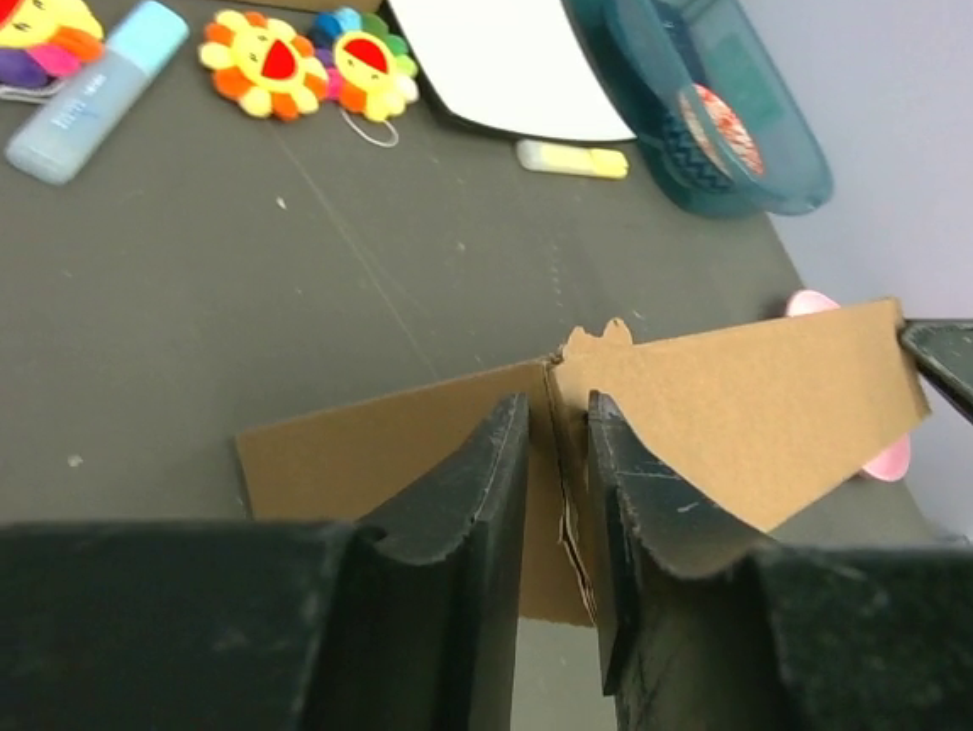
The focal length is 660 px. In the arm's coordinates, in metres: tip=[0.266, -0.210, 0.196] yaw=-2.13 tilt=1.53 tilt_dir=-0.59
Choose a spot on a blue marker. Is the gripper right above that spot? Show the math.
Blue marker: at (70, 128)
Where the gripper would land: (555, 410)
Gap right in the image ≈ -0.136 m
Gap up in the image ≈ 0.158 m
Image right, in the arm's axes = (cos(yaw), sin(yaw)) = (cos(-2.13), sin(-2.13)) = (-0.531, -0.848)
Image up, in the arm's axes = (-sin(yaw), cos(yaw)) = (0.848, -0.531)
Move = gap right · image right + gap up · image up = -0.136 · (-0.531, -0.848) + 0.158 · (0.848, -0.531) = (0.206, 0.031) m
Target = tip + move = (0.266, -0.210) + (0.206, 0.031) = (0.472, -0.179) m
Distance to move = √(0.206² + 0.031²) = 0.208 m
Lined up (within 0.02 m)? 0.208 ≥ 0.02, so no
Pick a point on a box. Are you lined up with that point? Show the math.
Box: at (767, 412)
Where the gripper would land: (555, 410)
Gap right in the image ≈ 0.085 m
Gap up in the image ≈ 0.030 m
Image right, in the arm's axes = (cos(yaw), sin(yaw)) = (cos(-2.13), sin(-2.13)) = (-0.531, -0.848)
Image up, in the arm's axes = (-sin(yaw), cos(yaw)) = (0.848, -0.531)
Move = gap right · image right + gap up · image up = 0.085 · (-0.531, -0.848) + 0.030 · (0.848, -0.531) = (-0.020, -0.088) m
Target = tip + move = (0.266, -0.210) + (-0.020, -0.088) = (0.246, -0.298) m
Distance to move = √((-0.020)² + (-0.088)²) = 0.090 m
Lined up (within 0.02 m)? 0.090 ≥ 0.02, so no
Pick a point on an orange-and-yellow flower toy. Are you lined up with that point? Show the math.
Orange-and-yellow flower toy: at (265, 68)
Where the gripper would land: (555, 410)
Gap right in the image ≈ -0.080 m
Gap up in the image ≈ 0.248 m
Image right, in the arm's axes = (cos(yaw), sin(yaw)) = (cos(-2.13), sin(-2.13)) = (-0.531, -0.848)
Image up, in the arm's axes = (-sin(yaw), cos(yaw)) = (0.848, -0.531)
Move = gap right · image right + gap up · image up = -0.080 · (-0.531, -0.848) + 0.248 · (0.848, -0.531) = (0.253, -0.064) m
Target = tip + move = (0.266, -0.210) + (0.253, -0.064) = (0.519, -0.274) m
Distance to move = √(0.253² + (-0.064)²) = 0.261 m
Lined up (within 0.02 m)? 0.261 ≥ 0.02, so no
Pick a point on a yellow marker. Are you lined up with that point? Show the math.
Yellow marker: at (555, 158)
Where the gripper would land: (555, 410)
Gap right in the image ≈ 0.124 m
Gap up in the image ≈ 0.336 m
Image right, in the arm's axes = (cos(yaw), sin(yaw)) = (cos(-2.13), sin(-2.13)) = (-0.531, -0.848)
Image up, in the arm's axes = (-sin(yaw), cos(yaw)) = (0.848, -0.531)
Move = gap right · image right + gap up · image up = 0.124 · (-0.531, -0.848) + 0.336 · (0.848, -0.531) = (0.219, -0.284) m
Target = tip + move = (0.266, -0.210) + (0.219, -0.284) = (0.485, -0.494) m
Distance to move = √(0.219² + (-0.284)²) = 0.359 m
Lined up (within 0.02 m)? 0.359 ≥ 0.02, so no
